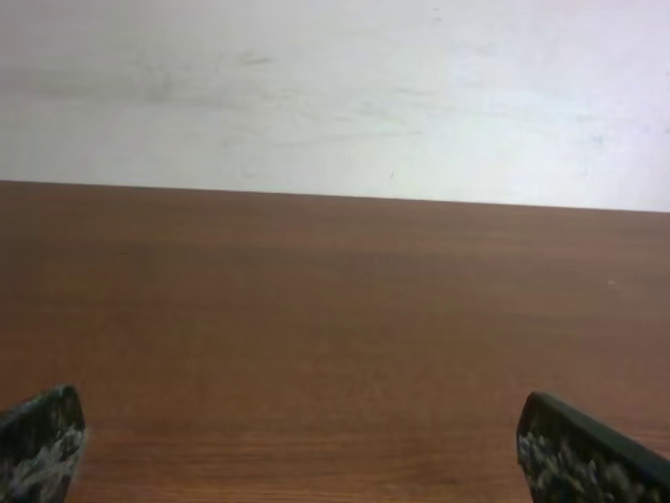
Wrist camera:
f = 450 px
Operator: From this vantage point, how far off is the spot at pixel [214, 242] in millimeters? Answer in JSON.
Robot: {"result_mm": 498}
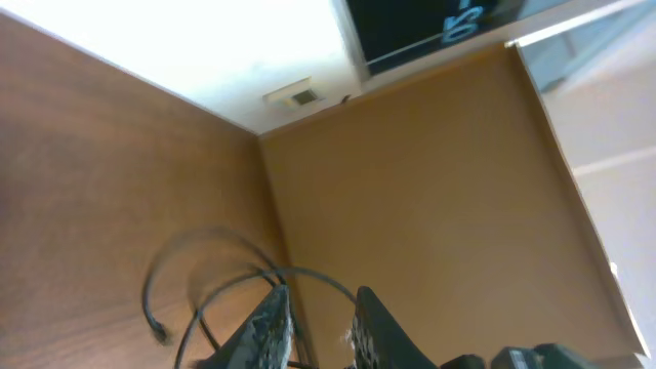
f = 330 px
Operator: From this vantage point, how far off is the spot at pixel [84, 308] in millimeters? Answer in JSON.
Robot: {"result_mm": 390}
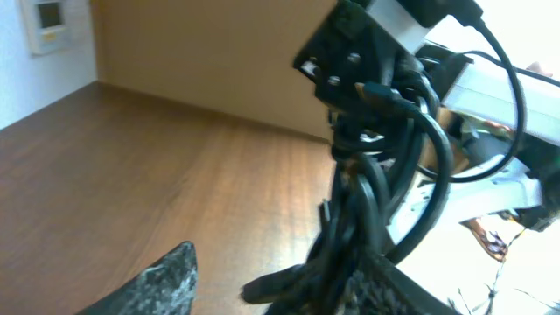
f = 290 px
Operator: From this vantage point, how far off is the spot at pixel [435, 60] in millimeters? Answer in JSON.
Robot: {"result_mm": 279}
